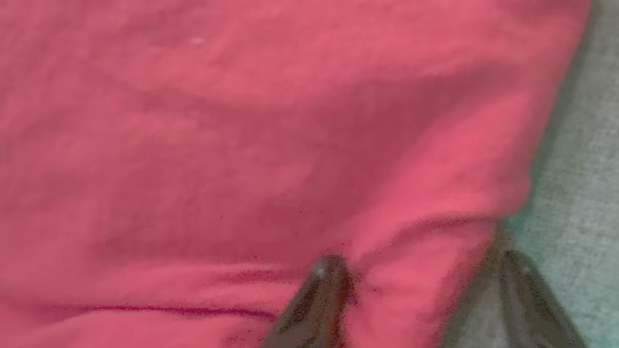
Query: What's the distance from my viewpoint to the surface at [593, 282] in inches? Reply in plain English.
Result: Somewhere near 3.1 inches.
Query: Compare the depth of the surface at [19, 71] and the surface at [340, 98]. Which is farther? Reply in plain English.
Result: The surface at [19, 71] is further away.
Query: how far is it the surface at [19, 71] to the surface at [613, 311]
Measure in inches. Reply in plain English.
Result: About 5.6 inches, straight-line.
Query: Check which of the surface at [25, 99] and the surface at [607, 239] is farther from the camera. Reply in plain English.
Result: The surface at [25, 99] is farther.
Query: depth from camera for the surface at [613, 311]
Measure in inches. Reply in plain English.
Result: Close to 3.0 inches.
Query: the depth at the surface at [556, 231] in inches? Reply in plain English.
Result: That's 3.3 inches.
